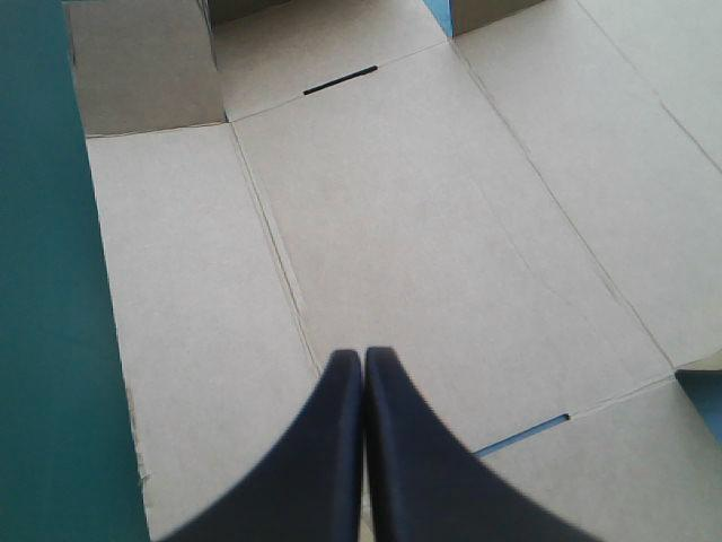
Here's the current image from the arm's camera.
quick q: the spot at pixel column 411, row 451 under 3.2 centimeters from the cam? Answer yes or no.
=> no
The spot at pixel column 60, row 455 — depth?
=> 32.3 centimeters
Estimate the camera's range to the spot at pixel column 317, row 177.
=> 39.2 centimeters
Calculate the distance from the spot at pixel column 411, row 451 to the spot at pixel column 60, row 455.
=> 31.6 centimeters
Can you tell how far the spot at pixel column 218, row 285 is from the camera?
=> 36.2 centimeters
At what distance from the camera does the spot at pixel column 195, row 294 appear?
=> 36.0 centimeters
